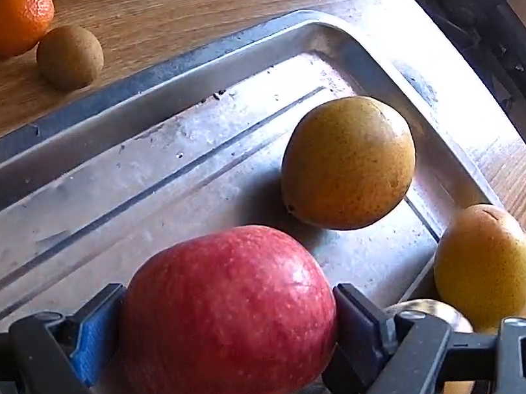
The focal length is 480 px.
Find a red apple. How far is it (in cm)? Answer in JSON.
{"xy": [228, 322], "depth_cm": 10.5}
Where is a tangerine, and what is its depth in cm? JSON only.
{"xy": [15, 16], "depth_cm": 17.4}
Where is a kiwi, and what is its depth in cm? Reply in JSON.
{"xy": [70, 55], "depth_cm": 18.3}
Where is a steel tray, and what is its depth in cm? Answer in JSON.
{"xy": [70, 116], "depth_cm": 17.7}
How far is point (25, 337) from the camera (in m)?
0.086
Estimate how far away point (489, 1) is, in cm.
124.7
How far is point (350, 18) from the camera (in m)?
0.304
